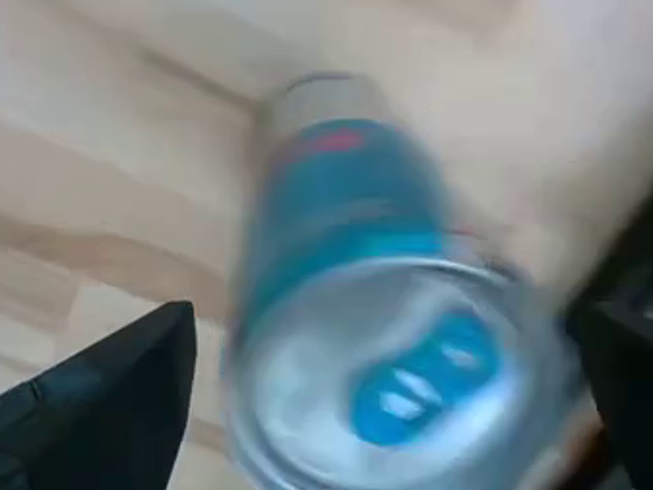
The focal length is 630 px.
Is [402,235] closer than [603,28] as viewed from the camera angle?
Yes

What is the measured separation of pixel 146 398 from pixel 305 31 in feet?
0.473

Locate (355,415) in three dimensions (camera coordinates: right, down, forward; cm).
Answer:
(0.5, 2.6, 9.7)

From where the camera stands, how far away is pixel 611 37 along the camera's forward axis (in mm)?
201

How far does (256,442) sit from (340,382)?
0.68 inches

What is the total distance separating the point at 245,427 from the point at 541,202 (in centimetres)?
16.3

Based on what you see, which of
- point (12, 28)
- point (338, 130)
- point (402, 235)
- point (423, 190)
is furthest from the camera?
point (12, 28)

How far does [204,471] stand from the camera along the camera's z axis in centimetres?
27.8

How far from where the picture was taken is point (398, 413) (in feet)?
0.317

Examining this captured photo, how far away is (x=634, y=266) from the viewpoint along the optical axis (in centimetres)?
22.2

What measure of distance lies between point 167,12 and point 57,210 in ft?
0.260

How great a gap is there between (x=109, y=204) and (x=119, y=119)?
0.031 m

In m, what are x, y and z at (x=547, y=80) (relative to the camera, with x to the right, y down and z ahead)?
(0.074, -0.055, 0.207)

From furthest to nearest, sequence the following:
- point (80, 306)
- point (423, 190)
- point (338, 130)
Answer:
point (80, 306), point (338, 130), point (423, 190)

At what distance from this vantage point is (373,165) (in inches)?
4.63

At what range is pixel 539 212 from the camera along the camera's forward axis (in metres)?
0.228

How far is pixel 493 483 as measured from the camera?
10.7 cm

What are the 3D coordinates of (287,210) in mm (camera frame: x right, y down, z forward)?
(-7, -6, 114)

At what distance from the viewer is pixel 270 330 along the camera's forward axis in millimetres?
90

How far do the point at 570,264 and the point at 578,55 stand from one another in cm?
7.9

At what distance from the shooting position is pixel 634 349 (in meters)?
0.090

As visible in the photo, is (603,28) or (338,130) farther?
(603,28)

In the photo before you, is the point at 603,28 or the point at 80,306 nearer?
the point at 603,28
